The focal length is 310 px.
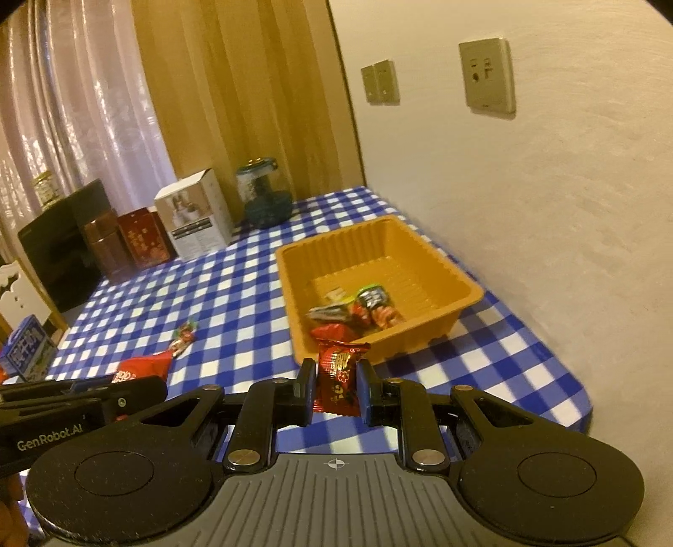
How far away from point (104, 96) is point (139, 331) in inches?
60.01

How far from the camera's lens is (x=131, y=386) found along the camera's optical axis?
13.9 cm

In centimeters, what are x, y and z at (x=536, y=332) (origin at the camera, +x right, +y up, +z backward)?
(25.4, -5.1, -33.6)

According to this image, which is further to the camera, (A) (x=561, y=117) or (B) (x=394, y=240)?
(B) (x=394, y=240)

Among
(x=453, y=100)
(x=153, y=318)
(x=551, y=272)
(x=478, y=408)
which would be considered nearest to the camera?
(x=478, y=408)

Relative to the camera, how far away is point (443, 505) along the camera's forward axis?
43mm

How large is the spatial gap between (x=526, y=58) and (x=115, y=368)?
72.7cm

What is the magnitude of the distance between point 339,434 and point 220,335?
0.265 meters

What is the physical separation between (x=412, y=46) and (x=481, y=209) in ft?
0.919

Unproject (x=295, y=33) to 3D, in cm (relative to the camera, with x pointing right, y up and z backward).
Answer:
(-10.1, 66.8, -60.9)

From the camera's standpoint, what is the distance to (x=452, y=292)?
373 mm

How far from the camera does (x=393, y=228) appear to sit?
0.518m

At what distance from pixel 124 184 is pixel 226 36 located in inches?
48.07

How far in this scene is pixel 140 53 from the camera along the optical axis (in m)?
0.524

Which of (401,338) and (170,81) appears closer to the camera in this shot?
(401,338)

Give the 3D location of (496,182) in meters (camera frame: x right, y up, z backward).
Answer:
(0.200, 0.134, -0.335)

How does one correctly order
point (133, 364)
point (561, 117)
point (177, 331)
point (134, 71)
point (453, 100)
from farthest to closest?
point (134, 71) → point (177, 331) → point (453, 100) → point (561, 117) → point (133, 364)

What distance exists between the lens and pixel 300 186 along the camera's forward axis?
853mm

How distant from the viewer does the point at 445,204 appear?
1.594ft

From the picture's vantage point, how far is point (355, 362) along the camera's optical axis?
0.469 ft

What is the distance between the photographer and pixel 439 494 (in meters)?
0.046

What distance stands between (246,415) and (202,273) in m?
0.654

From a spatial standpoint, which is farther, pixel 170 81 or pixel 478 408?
pixel 170 81
